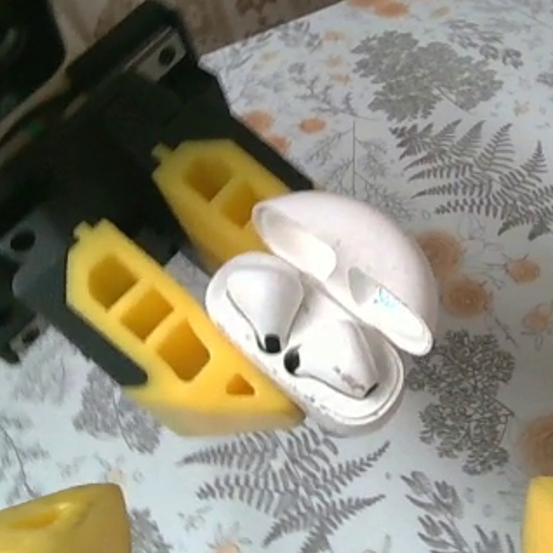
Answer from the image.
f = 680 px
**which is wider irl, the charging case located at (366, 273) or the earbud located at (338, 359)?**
charging case

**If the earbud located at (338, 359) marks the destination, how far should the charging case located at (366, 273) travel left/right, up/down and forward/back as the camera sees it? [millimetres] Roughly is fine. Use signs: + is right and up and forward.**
[-5, -17, +2]

